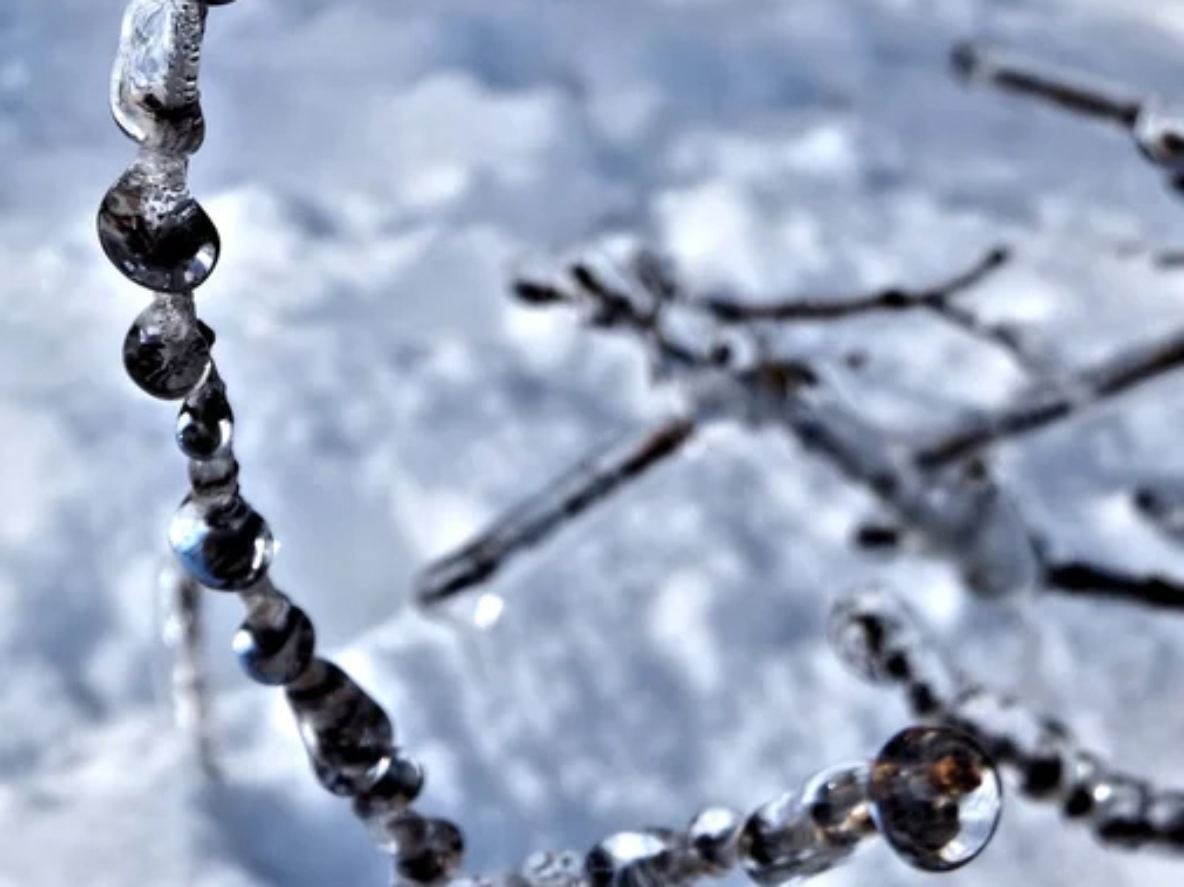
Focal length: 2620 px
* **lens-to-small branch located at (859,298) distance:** 274 millimetres
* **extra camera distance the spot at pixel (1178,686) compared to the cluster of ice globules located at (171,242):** 102 millimetres
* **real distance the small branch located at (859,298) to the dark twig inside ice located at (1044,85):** 29 millimetres
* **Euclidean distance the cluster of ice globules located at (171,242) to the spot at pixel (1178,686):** 141 millimetres
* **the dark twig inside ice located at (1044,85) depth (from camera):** 266 millimetres
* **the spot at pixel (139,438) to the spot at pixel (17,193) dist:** 57 millimetres
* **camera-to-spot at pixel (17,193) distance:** 317 millimetres
